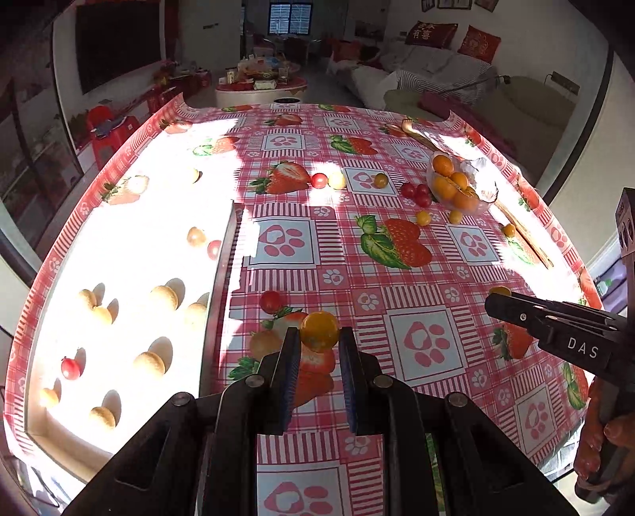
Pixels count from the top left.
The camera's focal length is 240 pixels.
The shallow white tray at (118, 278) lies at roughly 196 millimetres from the camera.
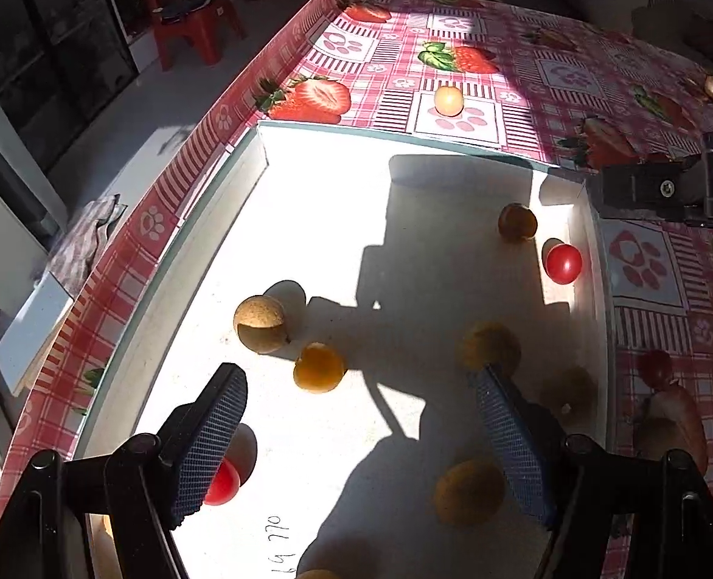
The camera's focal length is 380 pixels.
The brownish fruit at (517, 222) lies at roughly 187 millimetres from the camera.
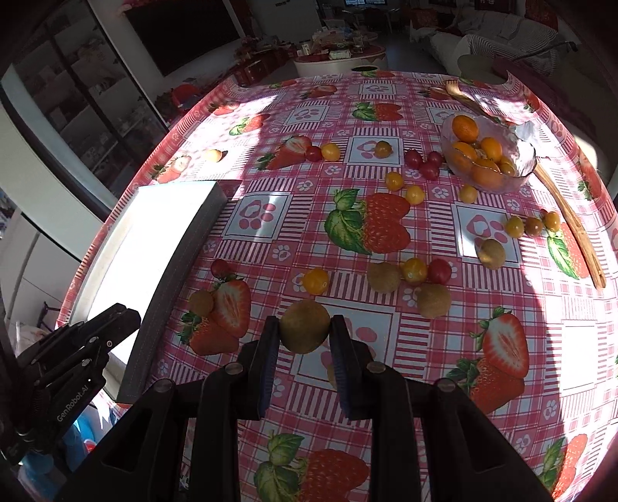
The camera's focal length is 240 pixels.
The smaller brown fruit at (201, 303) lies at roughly 209 millimetres from the camera.
